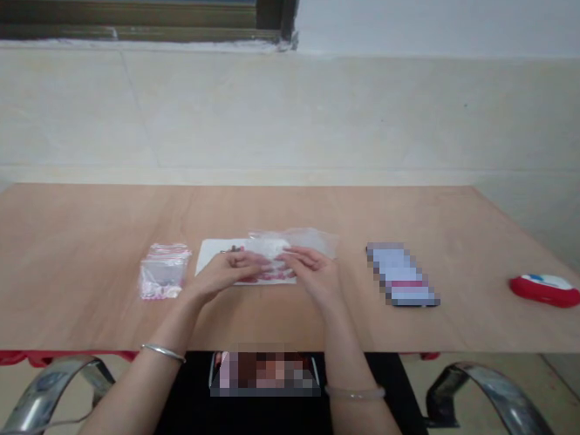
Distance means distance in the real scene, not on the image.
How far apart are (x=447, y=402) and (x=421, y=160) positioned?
634 mm

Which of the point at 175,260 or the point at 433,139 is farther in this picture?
the point at 433,139

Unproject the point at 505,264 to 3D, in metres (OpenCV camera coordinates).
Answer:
(0.397, 0.118, 0.577)

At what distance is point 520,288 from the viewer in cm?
51.8

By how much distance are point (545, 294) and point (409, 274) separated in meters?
0.214

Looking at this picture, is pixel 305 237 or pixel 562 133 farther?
pixel 562 133

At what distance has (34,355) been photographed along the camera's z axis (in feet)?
2.695

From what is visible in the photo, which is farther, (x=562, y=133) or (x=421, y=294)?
(x=562, y=133)

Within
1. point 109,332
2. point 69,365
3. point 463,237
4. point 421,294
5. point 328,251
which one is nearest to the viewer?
point 69,365

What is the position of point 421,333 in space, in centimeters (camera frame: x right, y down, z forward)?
(18.8, 22.3, 42.8)

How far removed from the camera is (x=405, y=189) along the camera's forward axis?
0.790 m

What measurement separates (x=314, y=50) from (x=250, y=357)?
26.31 inches

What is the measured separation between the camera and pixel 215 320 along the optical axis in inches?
16.54

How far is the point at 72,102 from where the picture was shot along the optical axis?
537 mm

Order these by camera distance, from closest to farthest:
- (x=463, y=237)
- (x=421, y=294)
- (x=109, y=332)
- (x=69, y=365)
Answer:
1. (x=69, y=365)
2. (x=109, y=332)
3. (x=421, y=294)
4. (x=463, y=237)

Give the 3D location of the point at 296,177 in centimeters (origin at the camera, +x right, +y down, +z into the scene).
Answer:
(1.4, -13.7, 75.3)

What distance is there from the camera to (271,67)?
536mm

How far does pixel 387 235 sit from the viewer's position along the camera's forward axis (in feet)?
2.067

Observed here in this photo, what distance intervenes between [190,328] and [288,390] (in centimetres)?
19.2

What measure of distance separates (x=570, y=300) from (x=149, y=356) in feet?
2.072

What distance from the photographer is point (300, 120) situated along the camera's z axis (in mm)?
625

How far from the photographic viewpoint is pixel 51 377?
0.282 metres

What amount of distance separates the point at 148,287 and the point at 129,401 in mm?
230
